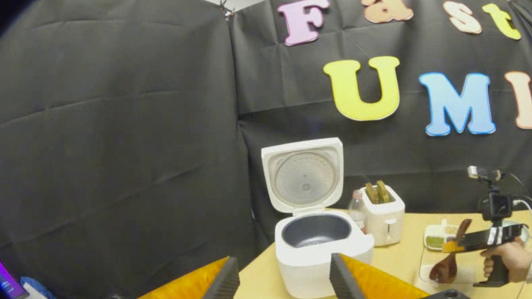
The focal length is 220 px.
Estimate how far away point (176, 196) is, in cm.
83.7
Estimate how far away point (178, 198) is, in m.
0.84
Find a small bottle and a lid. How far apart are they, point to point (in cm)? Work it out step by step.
Small bottle: at (354, 209), depth ≈ 69.6 cm
Lid: at (303, 165), depth ≈ 67.4 cm
Difference in the image plane ≈ 24.8 cm
Depth difference = 69.6 - 67.4 = 2.2 cm
Distance = √(difference in the image plane² + depth difference²) = √(24.8² + 2.2²) = 24.9 cm
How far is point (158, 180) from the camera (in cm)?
77.3
